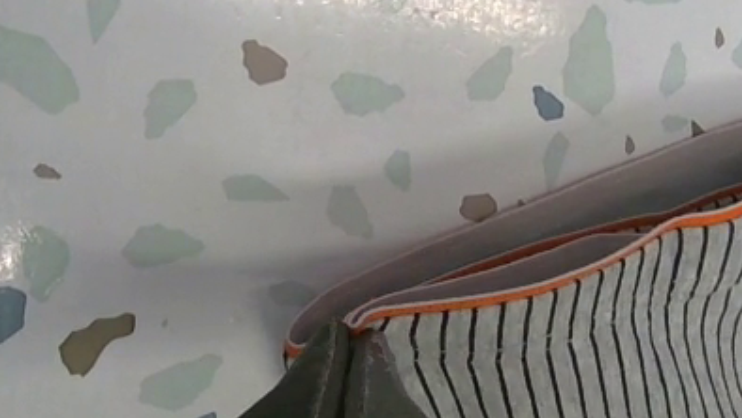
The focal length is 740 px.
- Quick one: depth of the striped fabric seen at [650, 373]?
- Approximately 8in
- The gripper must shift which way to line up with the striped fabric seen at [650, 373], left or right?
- Right
